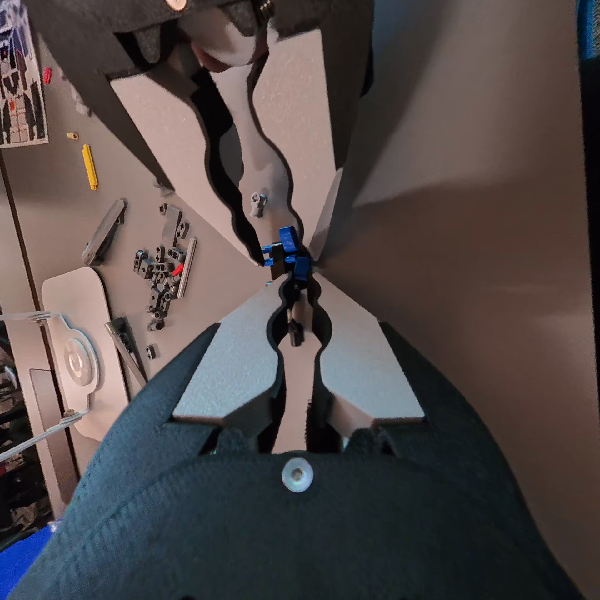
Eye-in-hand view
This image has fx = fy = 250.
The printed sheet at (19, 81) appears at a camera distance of 0.302 m.
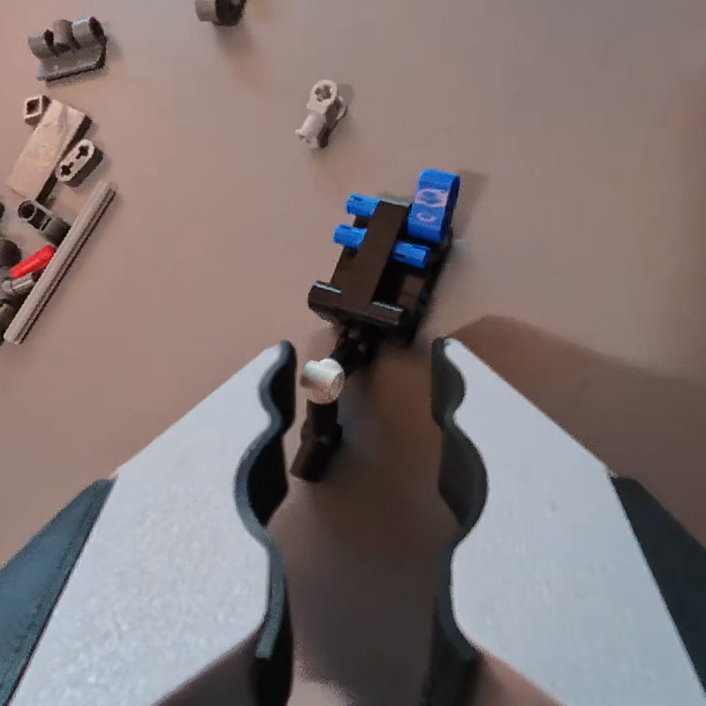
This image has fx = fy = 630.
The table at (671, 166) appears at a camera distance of 0.149 m.
